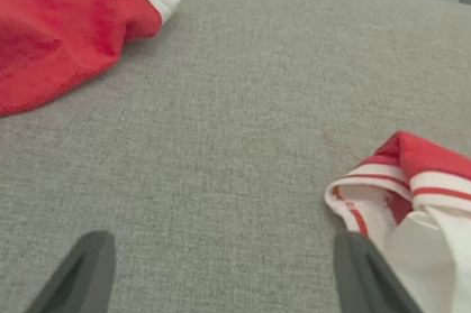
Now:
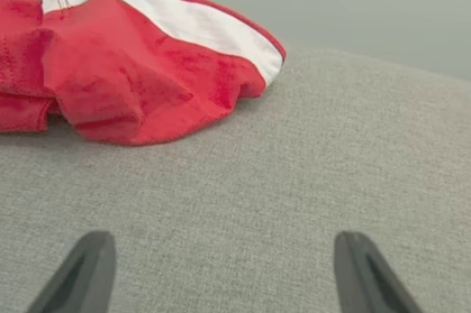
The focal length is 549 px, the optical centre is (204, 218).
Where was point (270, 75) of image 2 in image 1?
[167, 6]
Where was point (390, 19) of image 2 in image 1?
out of view
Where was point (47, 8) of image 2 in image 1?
out of view
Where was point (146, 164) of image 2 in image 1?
out of view
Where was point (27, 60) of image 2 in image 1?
out of view
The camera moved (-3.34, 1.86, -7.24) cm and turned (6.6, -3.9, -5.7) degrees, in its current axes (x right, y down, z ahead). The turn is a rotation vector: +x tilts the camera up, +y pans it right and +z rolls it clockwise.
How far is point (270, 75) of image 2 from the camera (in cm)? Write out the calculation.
Same point in image 1: (167, 6)
Lens distortion: small
Corrected for the turn = (167, 6) rotated by (-6.6, 3.9, 5.7) degrees = (222, 75)
Shift in x = 222 - 270 = -48 px
Pixels from centre = 222 - 204 = 18 px
Depth = (focal length · move right - pixels from centre · move ahead) / shift = (549 · (-3.34) - 18 · (-7.24)) / (-48) = (-1833.66 - (-130.32)) / (-48) = -1703.34 / (-48) = 35.5 cm
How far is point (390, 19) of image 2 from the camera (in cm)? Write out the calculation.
Same point in image 1: out of view, so can't triangulate
Depth by eye ≈ 76.1 cm
